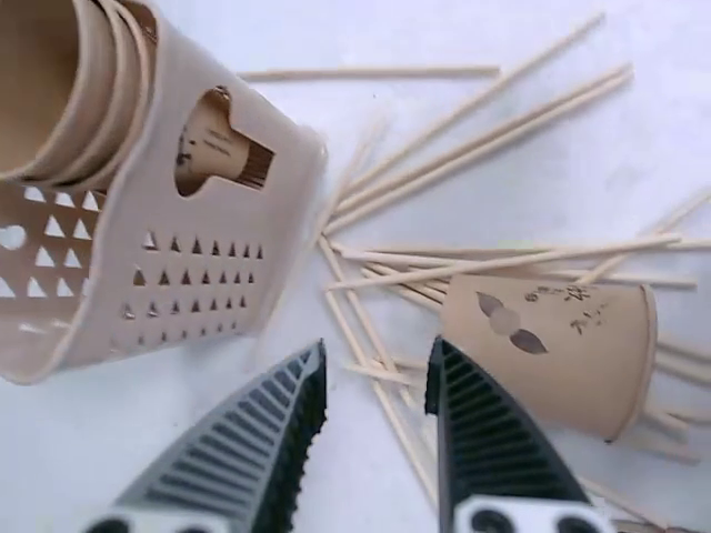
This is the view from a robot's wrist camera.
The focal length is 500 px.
Question: So how far is the basket at <190, 255> from the spot at pixel <621, 300>? Roughly is fine. Say it as you would aloud.
Answer: seven inches

Question: Range to the spot at pixel <621, 300>? Roughly is fine. Say it as you would aloud.
Answer: eight inches

Question: What's the camera depth reading for the basket at <190, 255>? Roughly is fine. Say it as you would aloud.
Answer: nine inches

Question: distance from camera to the spot at pixel <426, 365>? Roughly is fine. Say it as you would aloud.
Answer: twelve inches

Question: Compute the depth of the spot at pixel <528, 143> in camera coordinates. Roughly is fine. Say it as you would aloud.
Answer: eleven inches

Question: Camera distance of the spot at pixel <571, 195>? Roughly is fine. Say it as you would aloud.
Answer: eleven inches

Question: So how far away from us is the spot at pixel <24, 57> in this picture? Roughly is fine. Say it as you would aloud.
Answer: eight inches

